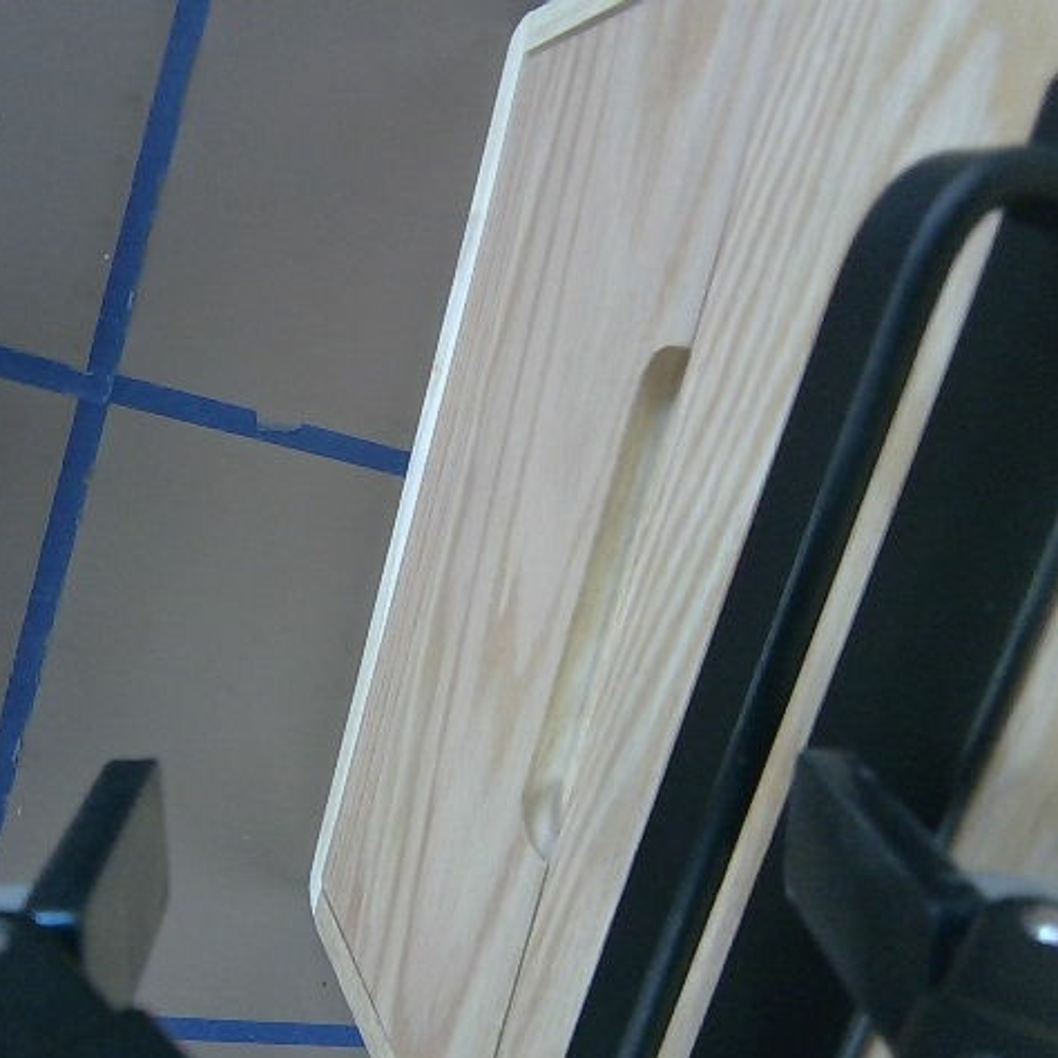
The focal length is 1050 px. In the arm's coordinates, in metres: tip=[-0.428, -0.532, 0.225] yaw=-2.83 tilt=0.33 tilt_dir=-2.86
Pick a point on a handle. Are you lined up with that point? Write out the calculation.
Handle: at (762, 717)
Spot straight below the gripper: (240, 515)
Gap right in the picture ≈ 0.027 m
Gap up in the picture ≈ 0.020 m, after correcting for the viewing angle (in raw pixels, the point is below the landing spot)
Picture right, in the arm's axes = (cos(yaw), sin(yaw)) = (cos(-2.83), sin(-2.83)) = (-0.952, -0.307)
Picture up, in the arm's axes = (-sin(yaw), cos(yaw)) = (0.307, -0.952)
Move = gap right × picture right + gap up × picture up = 0.027 × (-0.952, -0.307) + 0.020 × (0.307, -0.952) = (-0.020, -0.027) m
Goal = tip + move = (-0.428, -0.532) + (-0.020, -0.027) = (-0.448, -0.559) m
Distance to move = √((-0.020)² + (-0.027)²) = 0.034 m
Lined up (within 0.02 m)? 0.034 ≥ 0.02, so no
